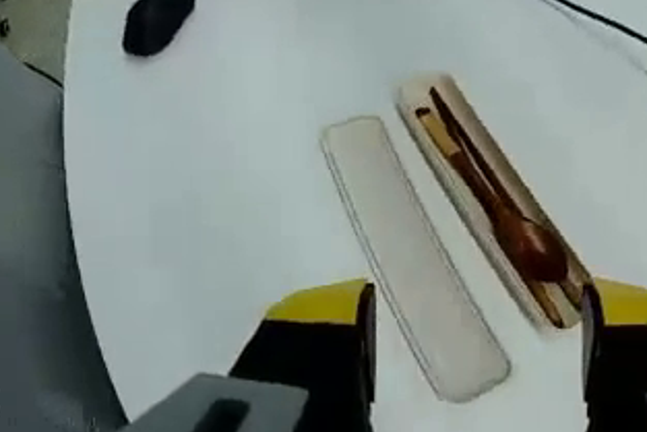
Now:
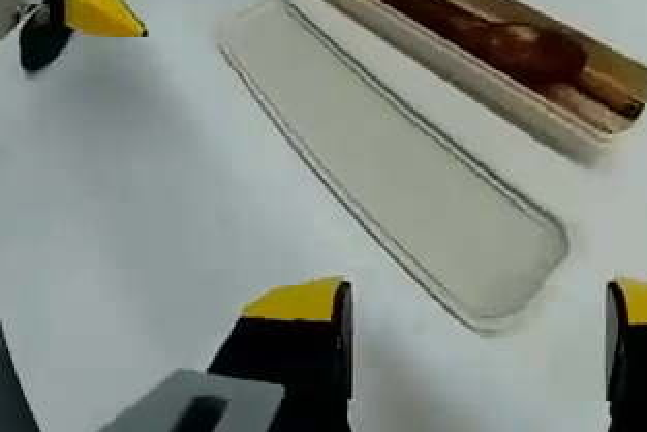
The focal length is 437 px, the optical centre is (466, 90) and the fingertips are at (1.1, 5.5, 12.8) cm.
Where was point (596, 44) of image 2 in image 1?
[576, 261]
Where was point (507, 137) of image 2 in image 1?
[499, 298]
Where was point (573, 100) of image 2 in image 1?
[550, 296]
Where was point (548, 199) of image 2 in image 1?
[508, 345]
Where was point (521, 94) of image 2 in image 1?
[516, 279]
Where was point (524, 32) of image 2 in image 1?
[536, 234]
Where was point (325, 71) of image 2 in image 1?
[395, 193]
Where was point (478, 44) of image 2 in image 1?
[504, 229]
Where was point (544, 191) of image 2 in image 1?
[508, 340]
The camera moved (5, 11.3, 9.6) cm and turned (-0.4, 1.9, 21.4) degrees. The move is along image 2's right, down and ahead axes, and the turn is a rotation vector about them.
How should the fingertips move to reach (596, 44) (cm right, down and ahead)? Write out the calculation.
Same point in image 1: (576, 261)
Lens distortion: too large to triangulate
Depth by eye ≈ 21.3 cm
Right of the camera ≈ 6.6 cm
Down from the camera ≈ -2.3 cm
Offset = (right, down, depth) − fingertips = (6.6, -2.3, 21.3) − (1.1, 5.5, 12.8) = (5.5, -7.8, 8.5) cm
Would closing now pinch that exact spot? no
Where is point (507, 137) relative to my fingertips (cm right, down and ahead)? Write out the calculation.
Same point in image 1: (499, 298)
Lens distortion: too large to triangulate
Depth by eye ≈ 21.0 cm
Right of the camera = (x − centre x) × depth / focal length = (507 − 466) × 21.0 / 437 = 2.0 cm
Down from the camera = (y − centre y) × depth / focal length = (137 − 90) × 21.0 / 437 = 2.3 cm
Offset = (right, down, depth) − fingertips = (2.0, 2.3, 21.0) − (1.1, 5.5, 12.8) = (0.9, -3.2, 8.2) cm
Would closing now pinch that exact spot? no
